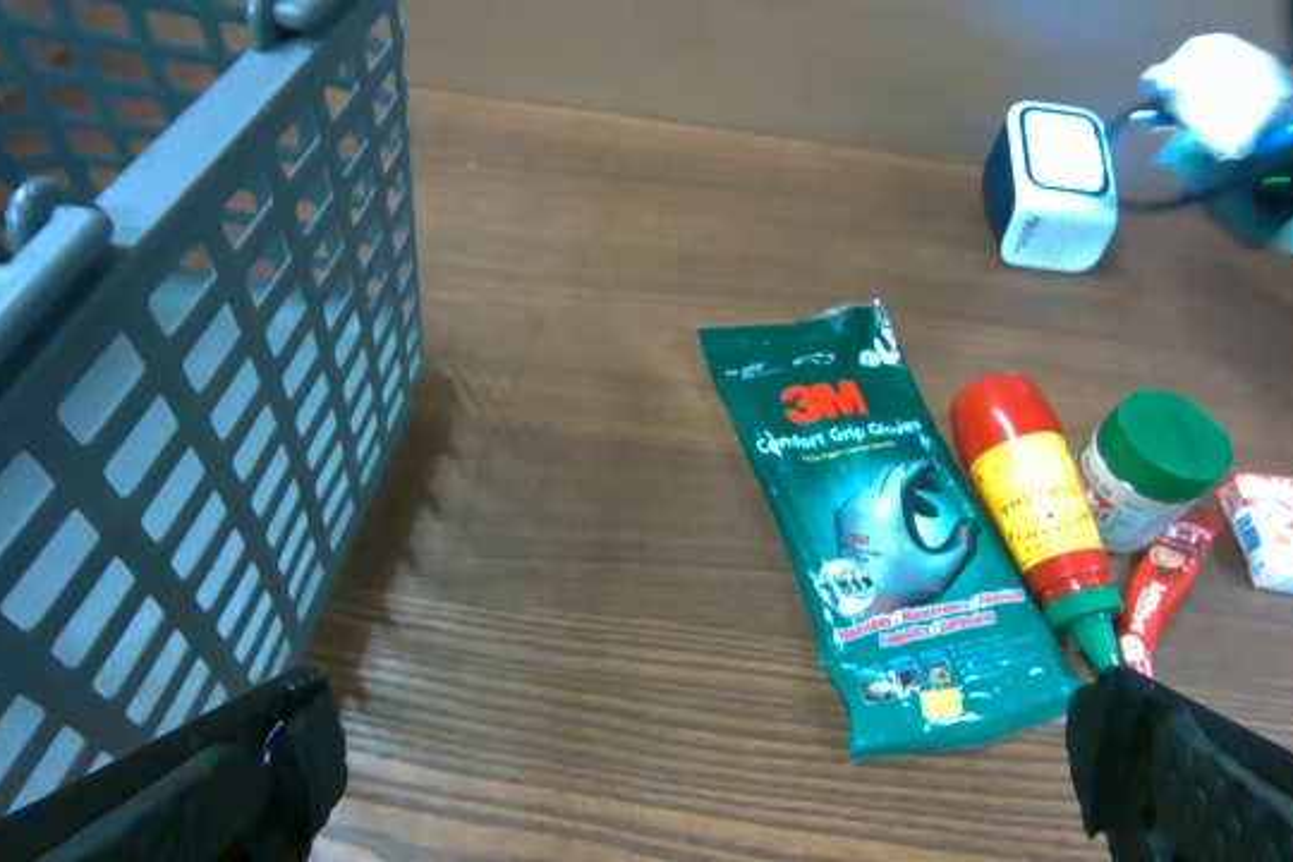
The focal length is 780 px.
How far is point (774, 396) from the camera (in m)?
0.50
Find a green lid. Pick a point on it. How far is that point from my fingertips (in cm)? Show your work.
Where the fingertips would meet: pixel (712, 708), depth ≈ 9.5 cm
Green lid: pixel (1164, 444), depth ≈ 42.6 cm
Forward = object depth − fingertip depth = 42.6 − 9.5 = 33.1 cm
Right of the fingertips ≈ 24.6 cm
Down from the fingertips ≈ -2.8 cm
Distance = √(forward² + right² + down²) = √(33.1² + 24.6² + (-2.8)²) = 41.3 cm
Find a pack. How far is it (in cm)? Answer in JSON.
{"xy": [937, 642], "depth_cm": 39.9}
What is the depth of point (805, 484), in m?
0.46
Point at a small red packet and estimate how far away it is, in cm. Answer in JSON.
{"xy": [1172, 561], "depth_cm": 46.2}
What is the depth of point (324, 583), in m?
0.35
